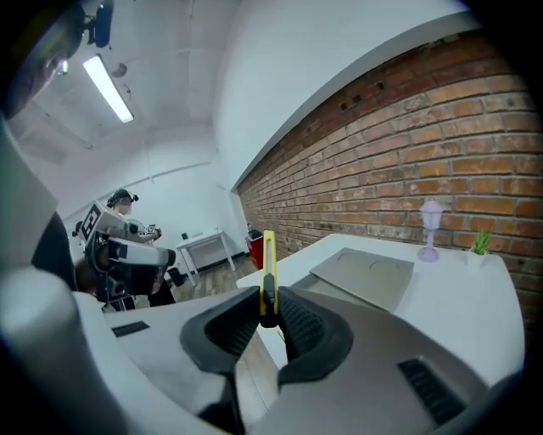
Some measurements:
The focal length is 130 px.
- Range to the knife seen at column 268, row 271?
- 0.4 ft.
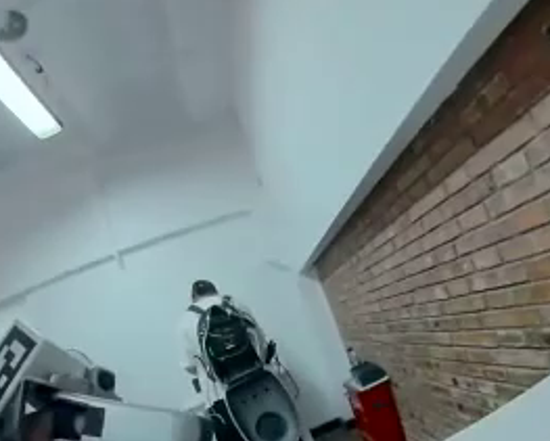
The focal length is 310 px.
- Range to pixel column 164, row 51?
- 7.2 ft.
